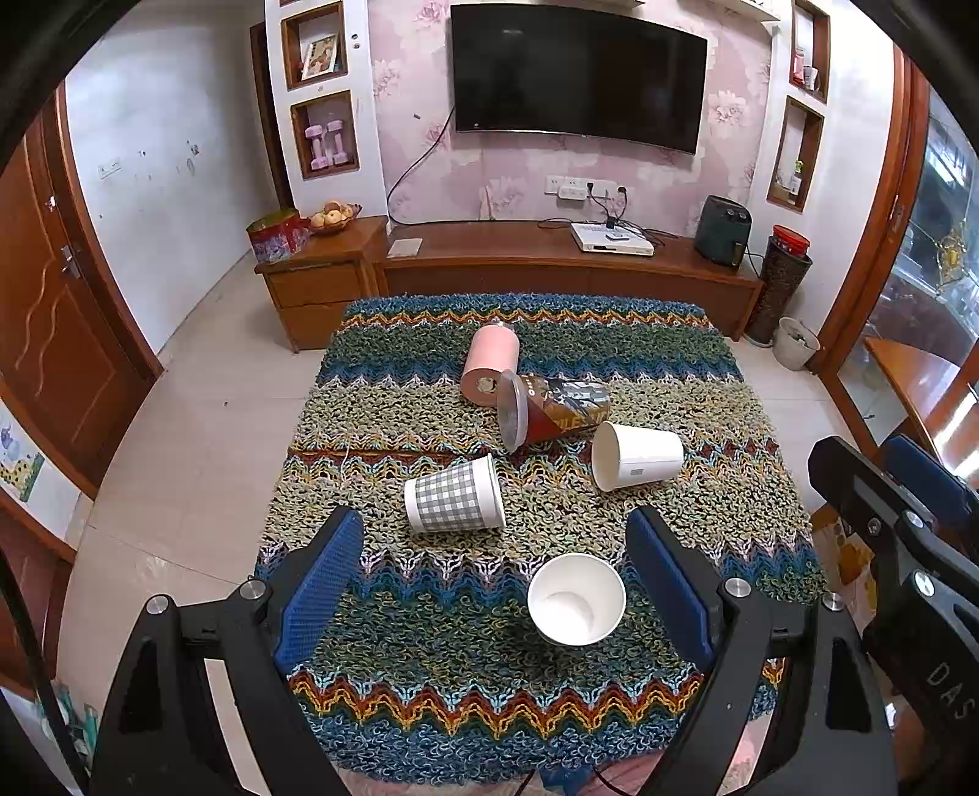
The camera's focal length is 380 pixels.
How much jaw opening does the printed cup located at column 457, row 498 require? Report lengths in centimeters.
Around 6 cm.
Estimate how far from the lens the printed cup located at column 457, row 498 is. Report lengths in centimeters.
Around 32 cm.
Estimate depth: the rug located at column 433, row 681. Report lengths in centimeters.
Around 26 cm.
